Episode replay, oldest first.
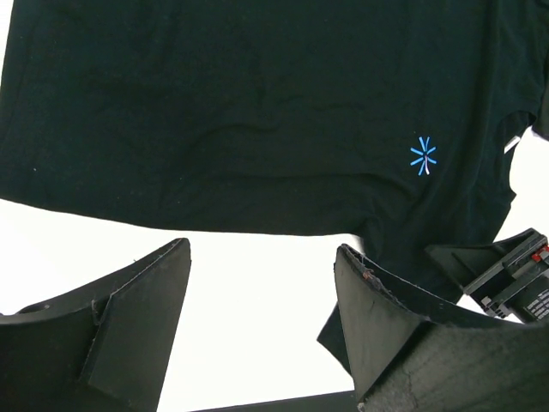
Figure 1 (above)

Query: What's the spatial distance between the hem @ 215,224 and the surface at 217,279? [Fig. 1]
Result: roughly 5.6 cm
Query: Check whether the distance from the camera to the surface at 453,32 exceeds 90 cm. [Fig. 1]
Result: no
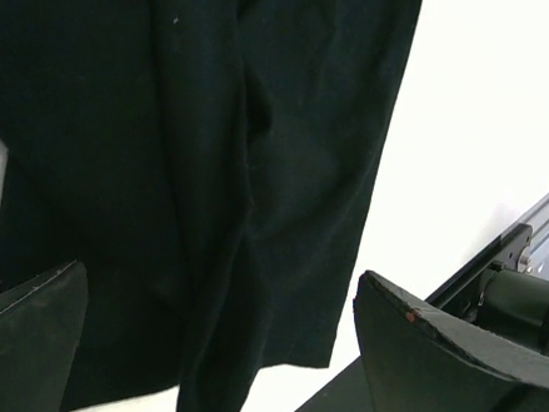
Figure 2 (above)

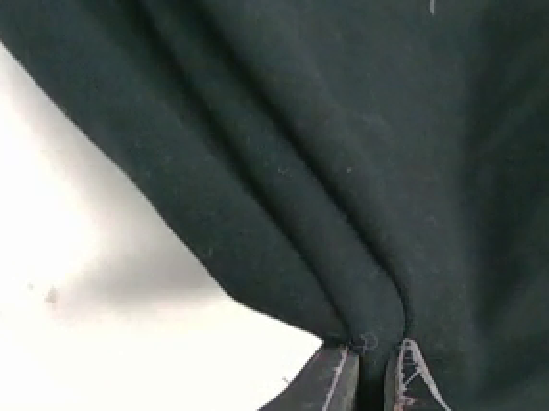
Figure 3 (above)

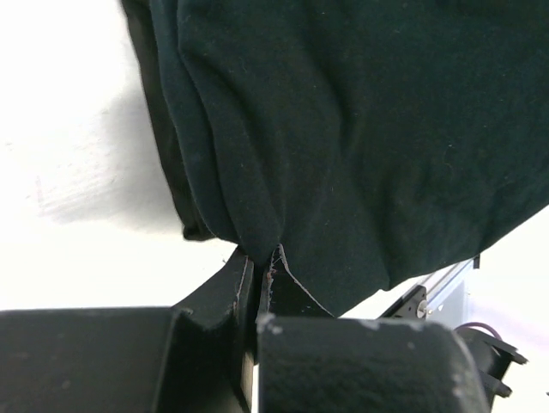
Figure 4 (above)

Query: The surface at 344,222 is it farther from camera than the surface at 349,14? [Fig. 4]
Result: yes
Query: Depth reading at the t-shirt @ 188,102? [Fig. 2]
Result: roughly 17.4 cm
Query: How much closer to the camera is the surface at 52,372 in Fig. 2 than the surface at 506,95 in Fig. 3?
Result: 16.0 cm
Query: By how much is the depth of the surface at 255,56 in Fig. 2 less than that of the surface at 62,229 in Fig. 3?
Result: 5.4 cm
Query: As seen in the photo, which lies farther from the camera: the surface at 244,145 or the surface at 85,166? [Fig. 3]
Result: the surface at 85,166
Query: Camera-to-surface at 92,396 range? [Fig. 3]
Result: roughly 25.6 cm
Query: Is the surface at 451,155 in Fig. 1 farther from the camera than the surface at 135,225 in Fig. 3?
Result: yes
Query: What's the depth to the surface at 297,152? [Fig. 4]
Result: roughly 17.4 cm
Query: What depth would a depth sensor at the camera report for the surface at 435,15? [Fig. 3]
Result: roughly 29.7 cm
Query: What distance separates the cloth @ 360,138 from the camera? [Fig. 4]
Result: roughly 20.9 cm
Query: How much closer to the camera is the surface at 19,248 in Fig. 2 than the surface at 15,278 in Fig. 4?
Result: 3.5 cm
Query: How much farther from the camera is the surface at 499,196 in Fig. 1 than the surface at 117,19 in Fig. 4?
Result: 33.9 cm
